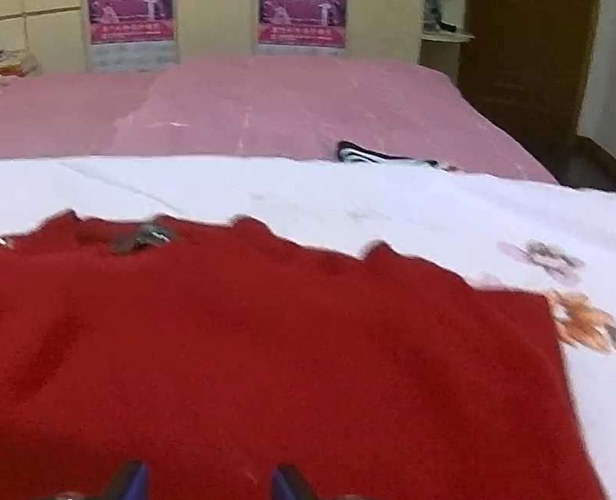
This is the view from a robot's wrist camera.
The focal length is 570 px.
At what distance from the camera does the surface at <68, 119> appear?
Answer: 1482 millimetres
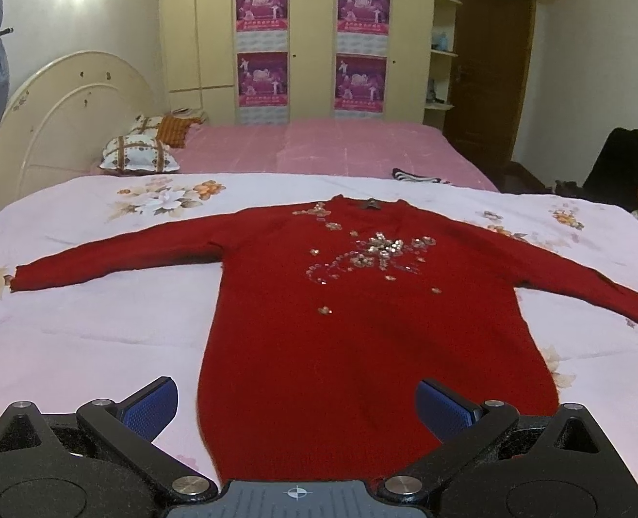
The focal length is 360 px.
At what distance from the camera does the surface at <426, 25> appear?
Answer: 2290 millimetres
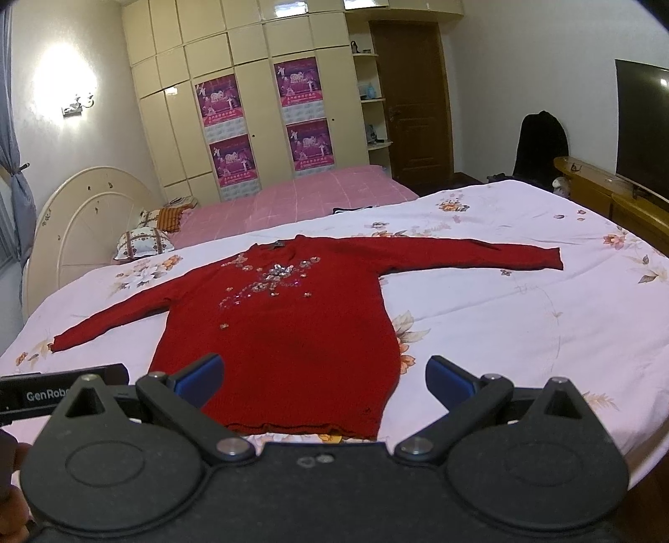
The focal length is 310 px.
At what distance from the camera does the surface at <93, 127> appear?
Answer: 1521 millimetres
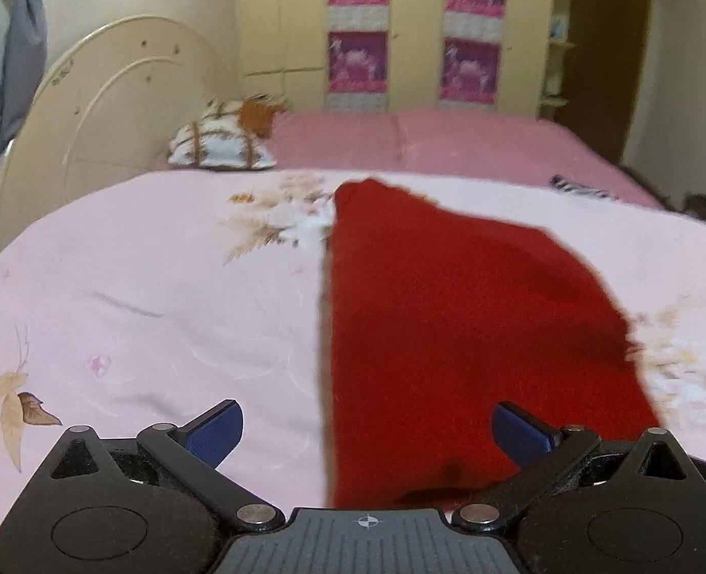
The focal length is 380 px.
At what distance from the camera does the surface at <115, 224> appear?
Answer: 413 millimetres
